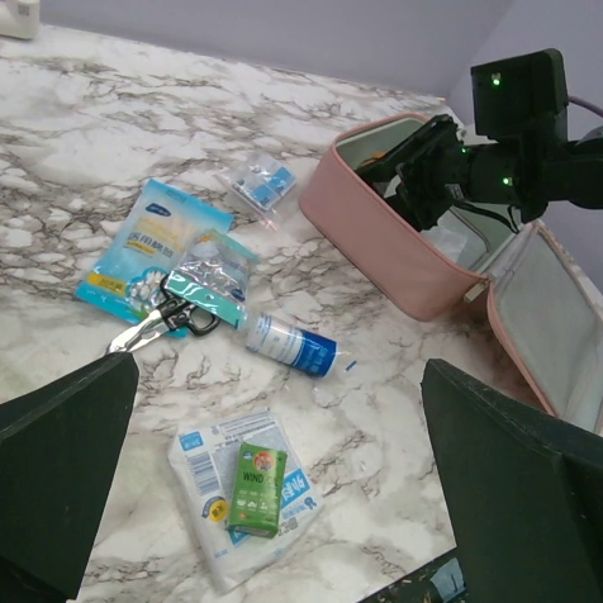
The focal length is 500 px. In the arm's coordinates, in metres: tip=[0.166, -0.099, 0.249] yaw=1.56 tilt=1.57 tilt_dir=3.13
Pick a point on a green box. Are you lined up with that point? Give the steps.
Green box: pixel (261, 465)
Where the gripper would land if it went straight down: (141, 558)
Error right in the image ≈ 0.067 m
Error up in the image ≈ 0.061 m
Image right, in the arm's axes = (cos(yaw), sin(yaw)) = (cos(1.56), sin(1.56)) = (0.011, 1.000)
Image up, in the arm's axes = (-sin(yaw), cos(yaw)) = (-1.000, 0.011)
Move = error right × image right + error up × image up = 0.067 × (0.011, 1.000) + 0.061 × (-1.000, 0.011) = (-0.060, 0.068) m
Target = tip + move = (0.166, -0.099) + (-0.060, 0.068) = (0.106, -0.031) m
Length of the move = √((-0.060)² + 0.068²) = 0.091 m
Lined up (within 0.02 m)? 0.091 ≥ 0.02, so no
